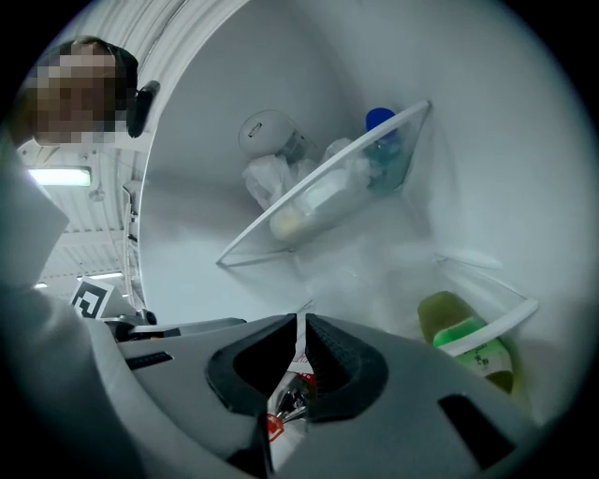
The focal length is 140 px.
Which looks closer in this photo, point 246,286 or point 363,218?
point 246,286

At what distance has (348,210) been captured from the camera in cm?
37.9

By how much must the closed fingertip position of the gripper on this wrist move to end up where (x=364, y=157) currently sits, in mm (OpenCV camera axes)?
(105, -180, 78)

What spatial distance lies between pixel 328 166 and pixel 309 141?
27.2 cm

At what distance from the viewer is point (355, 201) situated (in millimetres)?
319

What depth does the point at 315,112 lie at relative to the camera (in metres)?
0.25

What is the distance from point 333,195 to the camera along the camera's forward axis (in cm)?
22.0

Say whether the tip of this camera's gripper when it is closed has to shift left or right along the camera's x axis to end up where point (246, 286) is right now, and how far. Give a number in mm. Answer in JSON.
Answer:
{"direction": "left", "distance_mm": 117}

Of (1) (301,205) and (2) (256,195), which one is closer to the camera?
(1) (301,205)

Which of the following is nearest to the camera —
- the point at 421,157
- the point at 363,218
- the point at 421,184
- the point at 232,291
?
the point at 421,157

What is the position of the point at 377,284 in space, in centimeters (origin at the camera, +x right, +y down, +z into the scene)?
(22.1, 12.3, 36.3)

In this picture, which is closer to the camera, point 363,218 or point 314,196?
point 314,196

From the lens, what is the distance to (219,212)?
0.34 m

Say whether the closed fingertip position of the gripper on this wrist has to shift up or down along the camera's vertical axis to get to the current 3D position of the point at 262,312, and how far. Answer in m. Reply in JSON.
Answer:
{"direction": "down", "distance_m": 0.118}

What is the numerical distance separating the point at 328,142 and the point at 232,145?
0.841ft

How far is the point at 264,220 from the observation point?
7.64 inches

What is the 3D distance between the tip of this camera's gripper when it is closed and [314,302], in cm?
40.2

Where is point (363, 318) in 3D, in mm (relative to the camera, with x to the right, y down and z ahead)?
(197, 236, 382)

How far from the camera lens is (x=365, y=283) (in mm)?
382

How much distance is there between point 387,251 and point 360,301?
0.17 meters

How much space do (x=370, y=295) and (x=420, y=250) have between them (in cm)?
18.6

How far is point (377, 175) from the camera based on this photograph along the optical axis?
8.68 inches

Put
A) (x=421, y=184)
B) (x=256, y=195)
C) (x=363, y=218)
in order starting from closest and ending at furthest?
(x=421, y=184) < (x=256, y=195) < (x=363, y=218)

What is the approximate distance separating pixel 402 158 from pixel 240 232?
0.40 metres

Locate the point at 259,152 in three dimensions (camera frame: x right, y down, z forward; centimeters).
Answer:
(-9.3, -21.1, 29.5)

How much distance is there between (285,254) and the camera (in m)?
0.48

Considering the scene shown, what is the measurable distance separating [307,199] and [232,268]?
22.5 cm
